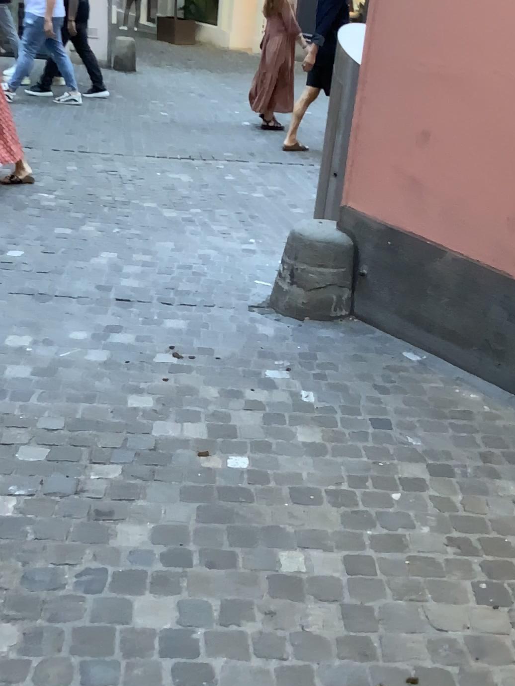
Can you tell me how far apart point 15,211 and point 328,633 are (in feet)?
12.4

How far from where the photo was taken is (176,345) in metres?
3.29

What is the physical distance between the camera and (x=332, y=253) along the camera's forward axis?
3.70 meters

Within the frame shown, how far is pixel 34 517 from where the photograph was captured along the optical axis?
2.09 m

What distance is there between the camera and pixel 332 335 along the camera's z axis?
356 cm

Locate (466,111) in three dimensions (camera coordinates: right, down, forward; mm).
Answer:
(801, -887, 3034)

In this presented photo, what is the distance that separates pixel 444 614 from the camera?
1.87 meters

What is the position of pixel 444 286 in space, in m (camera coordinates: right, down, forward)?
(0.78, -0.23, 3.29)

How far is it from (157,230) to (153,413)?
2271mm

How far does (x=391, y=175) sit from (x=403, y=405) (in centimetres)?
109

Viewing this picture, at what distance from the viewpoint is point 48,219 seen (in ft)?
15.6

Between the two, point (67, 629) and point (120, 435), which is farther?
point (120, 435)

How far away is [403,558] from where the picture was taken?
2.07m

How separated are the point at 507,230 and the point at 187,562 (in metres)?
1.78

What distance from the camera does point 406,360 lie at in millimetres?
3345

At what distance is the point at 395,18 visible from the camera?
3265 mm

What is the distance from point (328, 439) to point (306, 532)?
0.55 metres

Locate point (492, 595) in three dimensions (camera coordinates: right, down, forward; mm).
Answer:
(577, 621, 1951)

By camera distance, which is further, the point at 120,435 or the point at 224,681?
the point at 120,435

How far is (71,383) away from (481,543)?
1.52m
